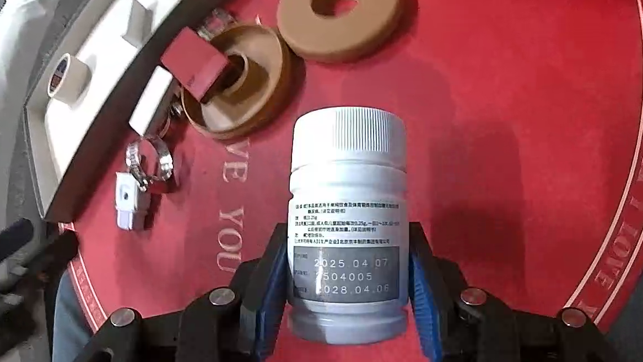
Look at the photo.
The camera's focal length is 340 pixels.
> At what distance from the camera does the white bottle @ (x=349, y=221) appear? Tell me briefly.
That's 9.4 cm.
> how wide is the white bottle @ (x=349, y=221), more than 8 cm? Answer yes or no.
No
